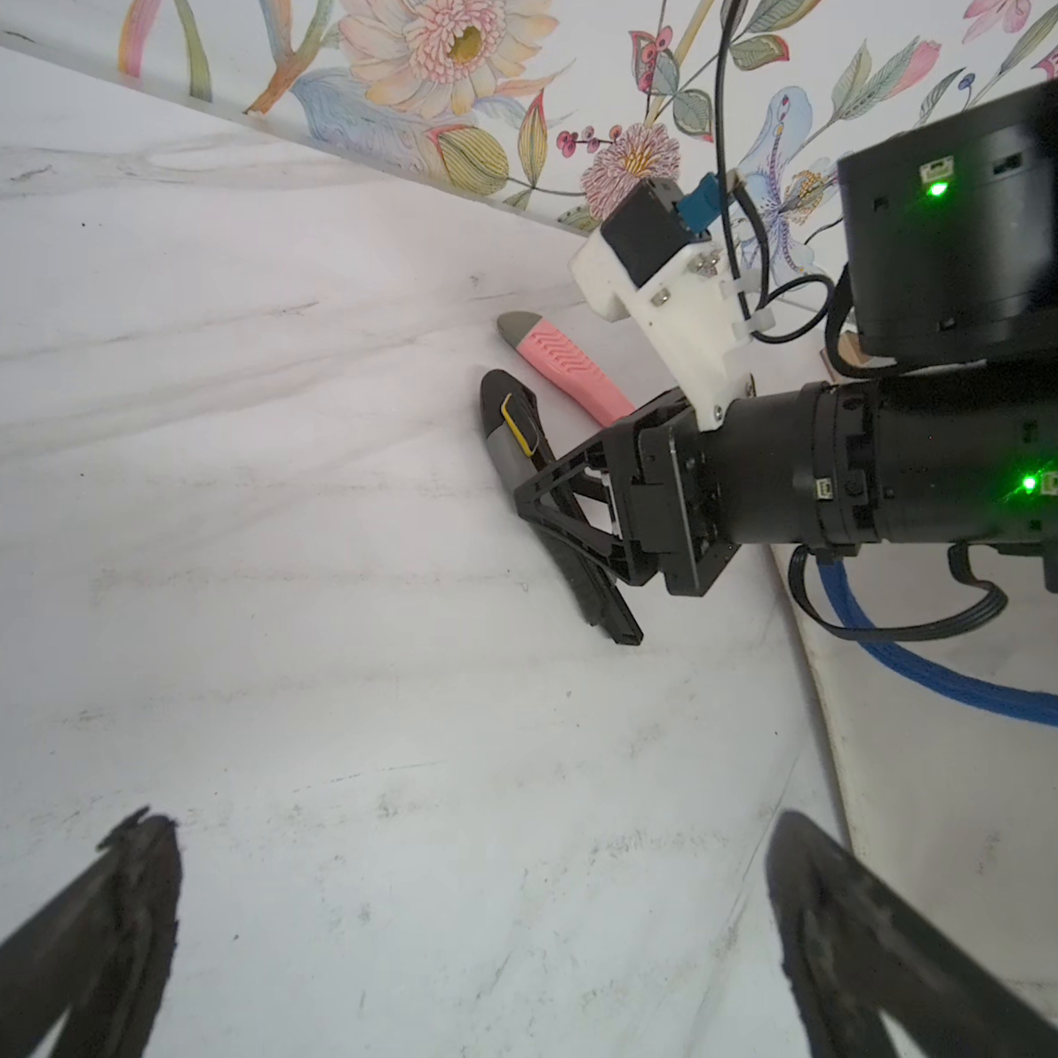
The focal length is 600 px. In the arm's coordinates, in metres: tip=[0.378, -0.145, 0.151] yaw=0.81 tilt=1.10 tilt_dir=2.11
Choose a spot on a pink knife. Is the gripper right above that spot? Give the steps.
Pink knife: pixel (529, 334)
Where the gripper would land: (292, 885)
Gap right in the picture ≈ 0.096 m
Gap up in the picture ≈ 0.273 m
Picture right, in the arm's axes = (cos(yaw), sin(yaw)) = (cos(0.81), sin(0.81)) = (0.689, 0.724)
Picture up, in the arm's axes = (-sin(yaw), cos(yaw)) = (-0.724, 0.689)
Move = gap right · picture right + gap up · picture up = 0.096 · (0.689, 0.724) + 0.273 · (-0.724, 0.689) = (-0.132, 0.258) m
Target = tip + move = (0.378, -0.145) + (-0.132, 0.258) = (0.246, 0.113) m
Distance to move = √((-0.132)² + 0.258²) = 0.290 m
Lined up (within 0.02 m)? 0.290 ≥ 0.02, so no
